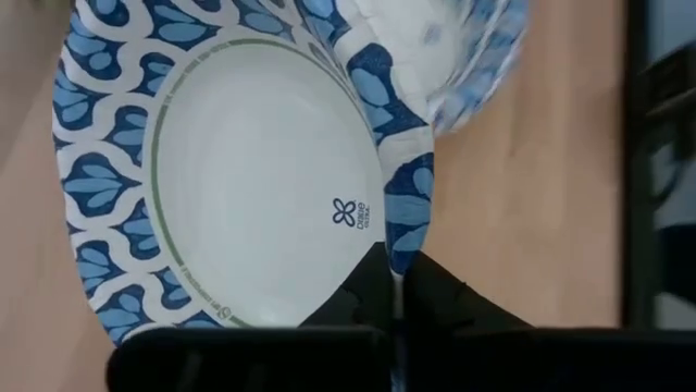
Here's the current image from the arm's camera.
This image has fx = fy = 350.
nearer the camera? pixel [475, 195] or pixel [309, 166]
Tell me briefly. Checking pixel [475, 195] against pixel [309, 166], the one with less depth is pixel [309, 166].
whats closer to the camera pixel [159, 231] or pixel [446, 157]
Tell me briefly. Of pixel [159, 231] and pixel [446, 157], nearest the camera position is pixel [159, 231].
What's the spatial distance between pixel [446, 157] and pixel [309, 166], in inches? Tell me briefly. The segment joining pixel [446, 157] and pixel [309, 166] has a length of 6.4 inches.
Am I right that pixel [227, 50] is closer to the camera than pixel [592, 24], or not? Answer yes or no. yes
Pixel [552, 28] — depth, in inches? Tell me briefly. Pixel [552, 28] sits 12.1 inches from the camera.
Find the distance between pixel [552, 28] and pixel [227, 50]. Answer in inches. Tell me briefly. The segment joining pixel [552, 28] and pixel [227, 50] has a length of 11.7 inches.
